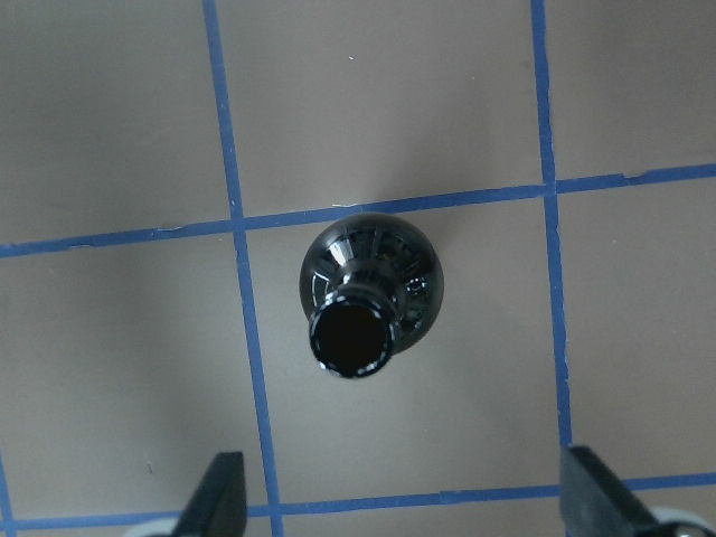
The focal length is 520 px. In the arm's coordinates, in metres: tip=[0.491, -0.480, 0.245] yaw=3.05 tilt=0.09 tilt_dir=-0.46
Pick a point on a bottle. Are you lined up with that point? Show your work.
Bottle: pixel (374, 319)
Spot straight below the gripper: (404, 323)
Offset right in the picture: about -0.007 m
Offset up in the picture: about 0.044 m
Picture right, in the arm's axes = (cos(yaw), sin(yaw)) = (cos(3.05), sin(3.05)) = (-0.996, 0.091)
Picture up, in the arm's axes = (-sin(yaw), cos(yaw)) = (-0.091, -0.996)
Move = offset right * picture right + offset up * picture up = -0.007 * (-0.996, 0.091) + 0.044 * (-0.091, -0.996) = (0.003, -0.044) m
Goal = tip + move = (0.491, -0.480) + (0.003, -0.044) = (0.494, -0.524) m
Length of the move = sqrt(0.003^2 + (-0.044)^2) = 0.044 m
Lined up (within 0.02 m)? 0.044 >= 0.02, so no
